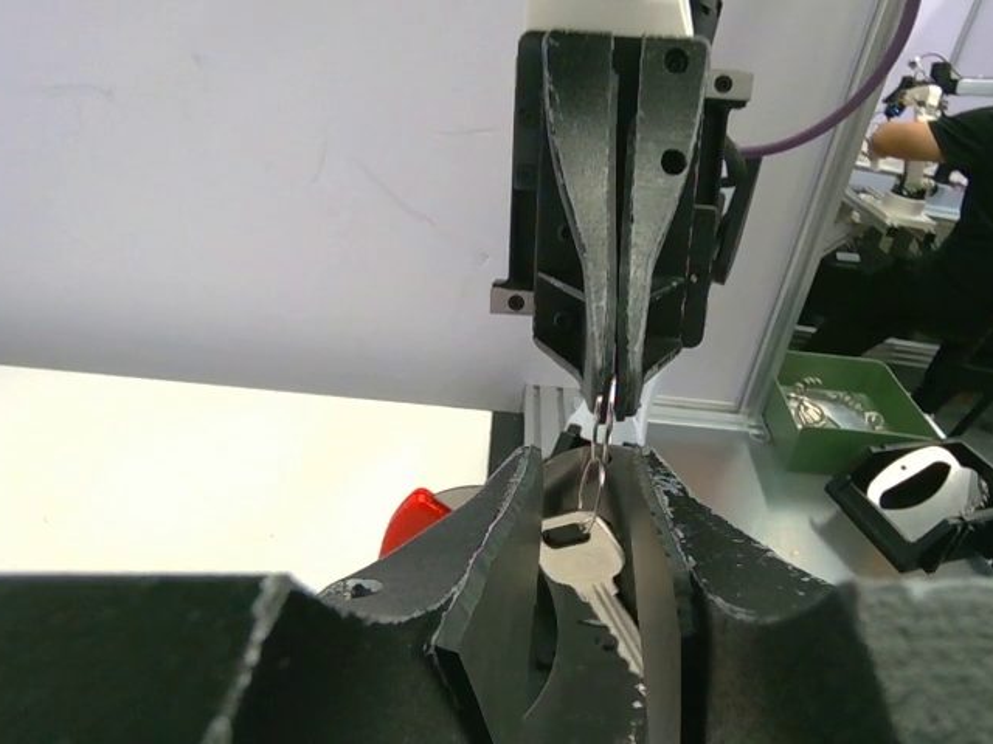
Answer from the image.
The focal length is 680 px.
<question>sideways offset the key at (599,558) vs gripper</question>
<answer>0.002 m right</answer>
